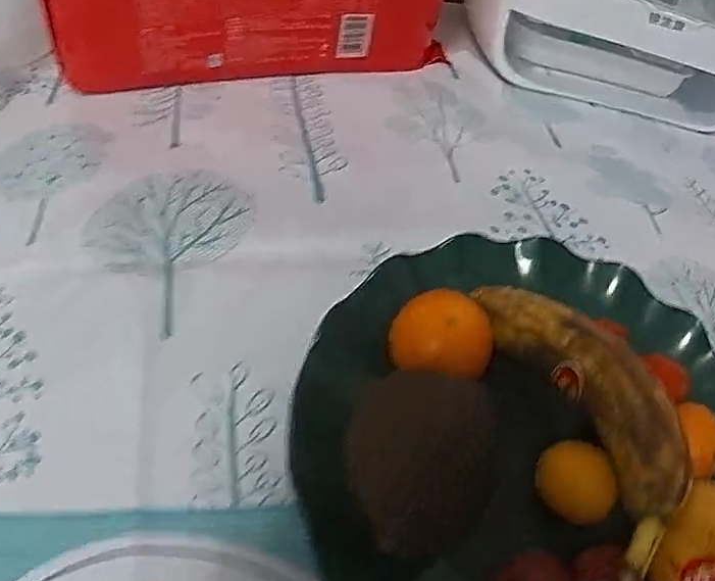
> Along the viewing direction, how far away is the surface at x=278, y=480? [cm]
25.3 cm
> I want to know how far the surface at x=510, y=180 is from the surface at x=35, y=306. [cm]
29.9 cm
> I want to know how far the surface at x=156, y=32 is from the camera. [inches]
15.5 in
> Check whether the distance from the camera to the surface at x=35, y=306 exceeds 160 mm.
yes
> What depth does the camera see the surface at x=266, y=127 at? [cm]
41.2 cm
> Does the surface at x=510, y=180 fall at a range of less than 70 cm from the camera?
yes
